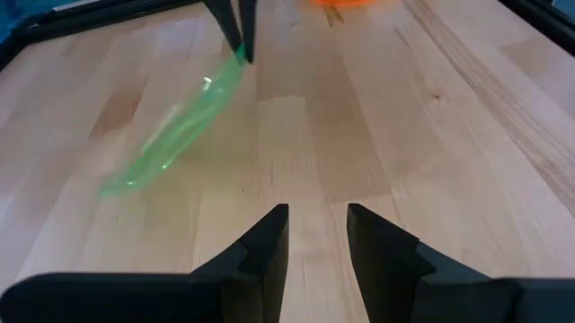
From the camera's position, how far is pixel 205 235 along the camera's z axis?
0.21 meters

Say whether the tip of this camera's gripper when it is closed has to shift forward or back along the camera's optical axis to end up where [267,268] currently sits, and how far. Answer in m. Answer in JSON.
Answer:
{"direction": "back", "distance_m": 0.048}

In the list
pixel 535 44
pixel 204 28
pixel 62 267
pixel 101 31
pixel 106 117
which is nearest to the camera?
pixel 62 267

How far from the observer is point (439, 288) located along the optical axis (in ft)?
0.17

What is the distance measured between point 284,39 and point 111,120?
22.6cm

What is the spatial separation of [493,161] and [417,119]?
0.06 meters

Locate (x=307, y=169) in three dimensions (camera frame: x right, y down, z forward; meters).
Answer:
(0.014, 0.004, 0.231)

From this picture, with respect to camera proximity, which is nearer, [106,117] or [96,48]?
[106,117]

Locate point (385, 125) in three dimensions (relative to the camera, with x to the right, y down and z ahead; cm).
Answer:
(8.0, -3.3, 24.4)

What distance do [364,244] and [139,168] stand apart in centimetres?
24.5

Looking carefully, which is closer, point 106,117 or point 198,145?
point 198,145

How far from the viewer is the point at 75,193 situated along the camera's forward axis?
0.27 meters

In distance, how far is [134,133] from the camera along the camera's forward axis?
0.30 m

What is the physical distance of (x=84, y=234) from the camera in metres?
0.23

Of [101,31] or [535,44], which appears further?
[101,31]

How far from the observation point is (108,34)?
0.49 meters

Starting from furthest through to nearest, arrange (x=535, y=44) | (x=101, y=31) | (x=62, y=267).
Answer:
(x=101, y=31)
(x=535, y=44)
(x=62, y=267)

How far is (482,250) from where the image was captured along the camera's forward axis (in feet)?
0.56

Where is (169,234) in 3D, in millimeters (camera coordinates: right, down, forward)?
(-91, 53, 217)

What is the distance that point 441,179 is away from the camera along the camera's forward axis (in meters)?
0.20

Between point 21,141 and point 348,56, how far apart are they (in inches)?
15.30

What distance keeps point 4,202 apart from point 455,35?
1.579ft

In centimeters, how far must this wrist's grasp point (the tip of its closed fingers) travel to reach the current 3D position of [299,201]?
10.5

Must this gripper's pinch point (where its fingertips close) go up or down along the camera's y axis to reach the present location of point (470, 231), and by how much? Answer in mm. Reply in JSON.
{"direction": "down", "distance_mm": 22}

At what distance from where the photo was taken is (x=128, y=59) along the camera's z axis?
0.42 meters

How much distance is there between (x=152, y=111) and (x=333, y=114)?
0.664ft

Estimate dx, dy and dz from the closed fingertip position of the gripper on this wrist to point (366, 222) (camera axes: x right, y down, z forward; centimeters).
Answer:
(1.3, -0.2, -2.2)
